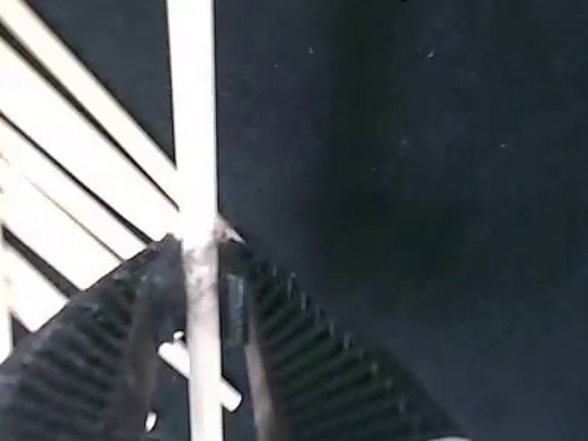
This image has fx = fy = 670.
Operator: Which is the far one, point (21, 106) or point (172, 409)?
Robot: point (172, 409)
Operator: depth of point (22, 108)
Measure in inches.
Robot: 6.2 inches
Operator: Length of the straight line joining point (438, 138) and point (21, 106) (inches)?
Robot: 4.2 inches
Operator: If I'm looking through this camera, how far away is point (128, 208) (inches)?
Robot: 6.8 inches
Operator: Work out how far point (538, 119) is from point (128, 208). Measure in inches.
Robot: 4.4 inches
